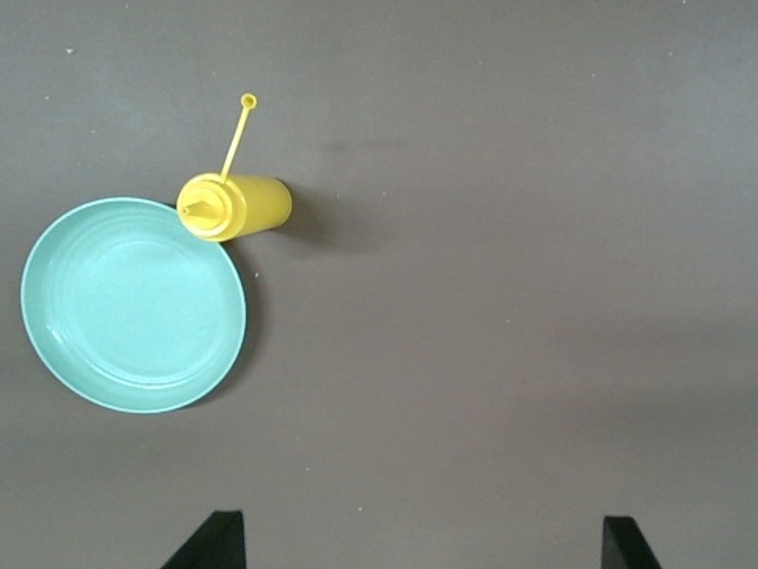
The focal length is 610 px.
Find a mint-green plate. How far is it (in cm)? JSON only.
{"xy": [130, 300], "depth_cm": 56.5}
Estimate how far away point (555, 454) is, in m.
0.62
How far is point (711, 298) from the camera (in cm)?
59.4
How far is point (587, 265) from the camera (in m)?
0.58
